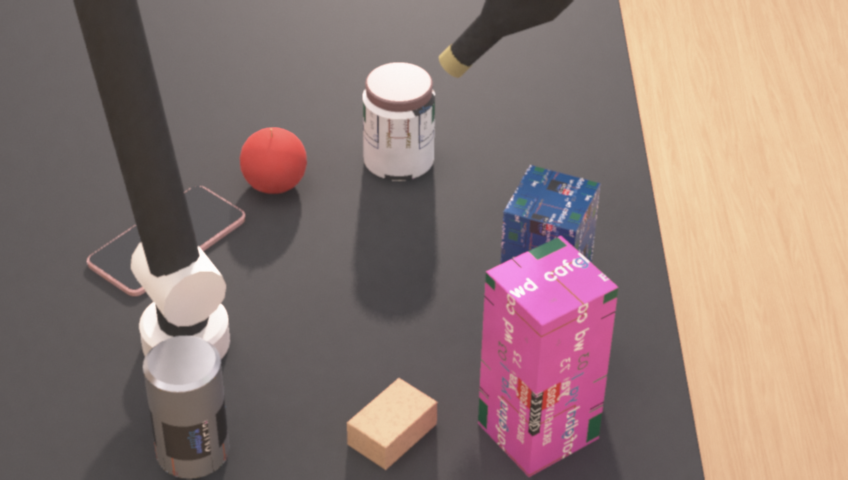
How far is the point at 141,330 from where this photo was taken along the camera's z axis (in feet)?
5.085

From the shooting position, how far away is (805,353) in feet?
9.027

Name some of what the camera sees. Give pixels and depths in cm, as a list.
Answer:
- can (187, 406): 139.1 cm
- box (392, 423): 146.9 cm

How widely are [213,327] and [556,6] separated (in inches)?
17.51

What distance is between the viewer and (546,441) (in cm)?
144.6

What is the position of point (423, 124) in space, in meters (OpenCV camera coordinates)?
(-0.001, -0.122, 1.720)

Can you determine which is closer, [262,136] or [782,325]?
[262,136]

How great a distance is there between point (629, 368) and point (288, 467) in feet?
1.125

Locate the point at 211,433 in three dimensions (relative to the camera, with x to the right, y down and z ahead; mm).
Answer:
(-186, 169, 1427)

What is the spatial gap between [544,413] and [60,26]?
2.879 ft

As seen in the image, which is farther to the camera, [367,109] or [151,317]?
[367,109]

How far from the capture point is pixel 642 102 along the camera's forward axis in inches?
128.29

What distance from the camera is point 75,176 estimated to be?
1765 millimetres

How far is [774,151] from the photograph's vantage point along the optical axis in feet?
10.333

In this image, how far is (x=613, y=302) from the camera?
1.379m

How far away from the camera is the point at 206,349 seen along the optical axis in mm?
1409

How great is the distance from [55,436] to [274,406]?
0.661 ft

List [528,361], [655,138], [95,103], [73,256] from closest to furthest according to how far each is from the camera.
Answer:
[528,361] → [73,256] → [95,103] → [655,138]
